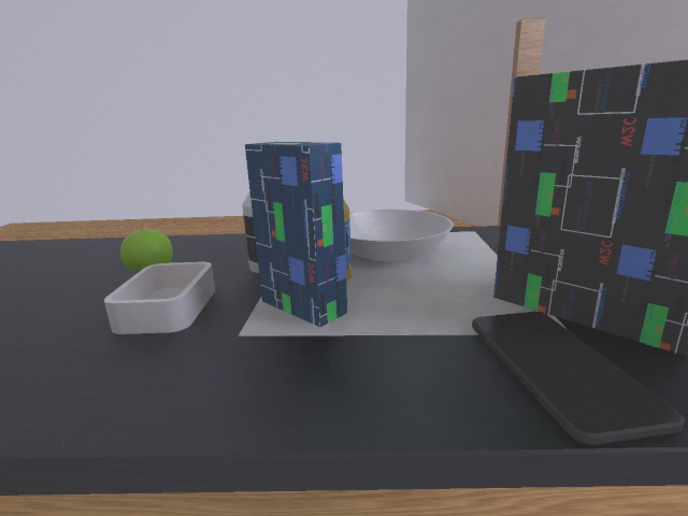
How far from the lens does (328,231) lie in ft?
1.212

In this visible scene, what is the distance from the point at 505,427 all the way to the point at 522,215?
212 mm

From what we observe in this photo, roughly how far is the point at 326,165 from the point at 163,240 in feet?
0.973

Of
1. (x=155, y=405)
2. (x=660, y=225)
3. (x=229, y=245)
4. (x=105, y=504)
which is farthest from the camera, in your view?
(x=105, y=504)

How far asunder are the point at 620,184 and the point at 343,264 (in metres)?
0.244

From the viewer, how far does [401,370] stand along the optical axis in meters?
0.319

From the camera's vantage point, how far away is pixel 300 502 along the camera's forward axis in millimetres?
1251

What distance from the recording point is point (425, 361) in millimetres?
329

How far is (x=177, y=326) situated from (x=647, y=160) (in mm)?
427

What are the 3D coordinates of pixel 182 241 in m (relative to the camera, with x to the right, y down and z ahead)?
(-0.279, -0.029, 0.693)

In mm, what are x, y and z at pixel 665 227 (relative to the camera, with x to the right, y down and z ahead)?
(249, -24, 311)

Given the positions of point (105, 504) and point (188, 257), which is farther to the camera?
point (105, 504)

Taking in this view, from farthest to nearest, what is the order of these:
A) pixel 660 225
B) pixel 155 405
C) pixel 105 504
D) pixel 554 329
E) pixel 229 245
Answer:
pixel 105 504 > pixel 229 245 > pixel 554 329 > pixel 660 225 > pixel 155 405

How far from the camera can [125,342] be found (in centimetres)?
37.6

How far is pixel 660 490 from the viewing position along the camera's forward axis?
1246mm

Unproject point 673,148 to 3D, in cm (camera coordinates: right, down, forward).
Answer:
(24.2, -8.0, 29.6)

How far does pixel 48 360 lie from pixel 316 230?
0.260 metres

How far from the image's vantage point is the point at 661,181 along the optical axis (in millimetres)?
305

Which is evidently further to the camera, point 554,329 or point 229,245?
point 229,245

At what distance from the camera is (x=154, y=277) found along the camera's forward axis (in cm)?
47.9

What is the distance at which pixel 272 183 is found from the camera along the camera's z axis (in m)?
0.379

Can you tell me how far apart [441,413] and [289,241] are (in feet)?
0.665
